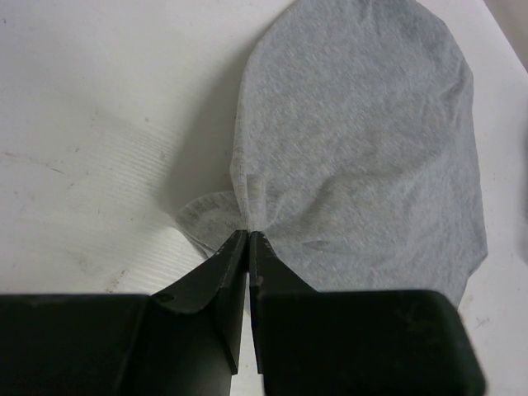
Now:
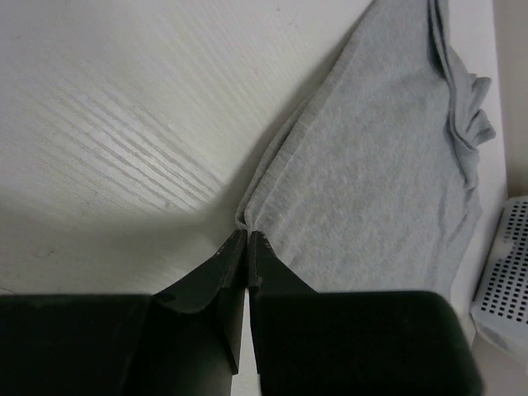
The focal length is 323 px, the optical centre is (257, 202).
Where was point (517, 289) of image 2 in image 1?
out of view
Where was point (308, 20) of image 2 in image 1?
out of view
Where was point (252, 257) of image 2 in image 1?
on the gripper
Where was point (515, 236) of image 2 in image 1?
out of view
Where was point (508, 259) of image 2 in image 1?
out of view
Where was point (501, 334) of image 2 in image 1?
out of view
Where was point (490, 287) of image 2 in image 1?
out of view
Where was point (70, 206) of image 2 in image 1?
[80, 121]
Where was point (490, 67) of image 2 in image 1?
out of view
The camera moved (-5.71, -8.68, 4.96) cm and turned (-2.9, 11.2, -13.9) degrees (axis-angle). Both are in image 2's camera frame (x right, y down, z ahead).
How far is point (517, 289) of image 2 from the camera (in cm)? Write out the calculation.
In image 1: out of view, so can't triangulate
Estimated depth: about 58.0 cm
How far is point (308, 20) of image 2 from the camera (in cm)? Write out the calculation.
In image 1: out of view, so can't triangulate
Estimated depth: about 18.1 cm
